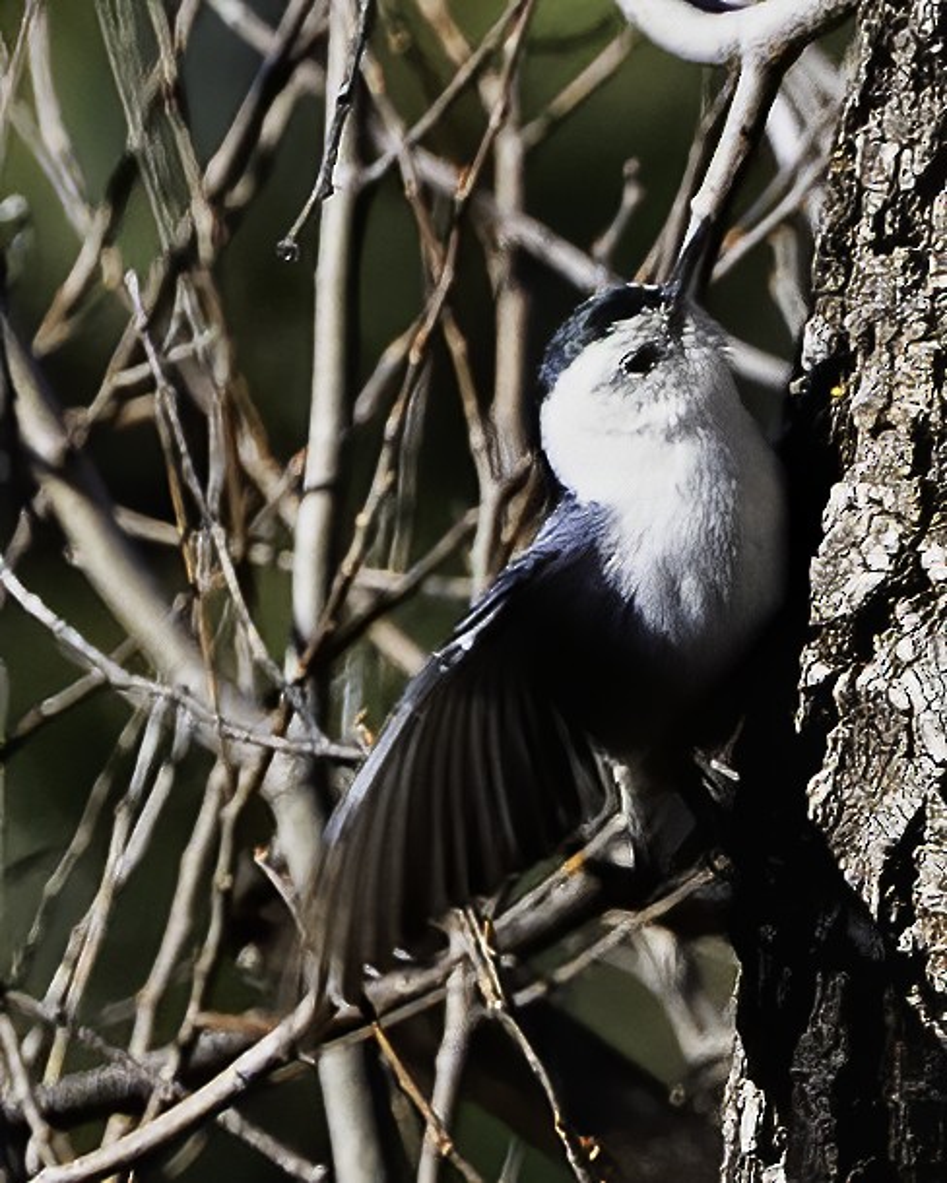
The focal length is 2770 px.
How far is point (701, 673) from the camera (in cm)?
44.6
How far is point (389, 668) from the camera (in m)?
0.560
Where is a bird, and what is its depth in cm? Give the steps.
Location: (573, 629)
Endpoints: (352, 1001), (707, 233)
Span in pixels = √((707 - 352)² + (1001 - 233)²) = 846 px
Real span ≈ 13.6 cm
Depth = focal length · real span / span in pixels = 2770 · 13.6 / 846 = 44.5 cm
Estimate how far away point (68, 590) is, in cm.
59.6
